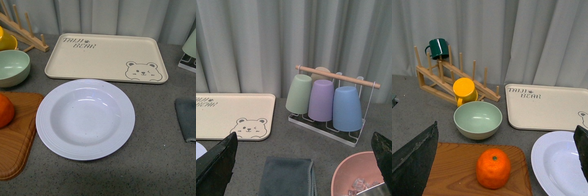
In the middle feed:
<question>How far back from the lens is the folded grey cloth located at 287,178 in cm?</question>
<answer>I'd say 37.2 centimeters.</answer>
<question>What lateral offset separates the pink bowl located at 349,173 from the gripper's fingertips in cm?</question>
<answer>Just about 11.1 centimeters to the right.</answer>
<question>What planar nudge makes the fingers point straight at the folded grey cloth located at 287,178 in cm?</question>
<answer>Approximately 0.8 centimeters to the left and 27.2 centimeters down.</answer>
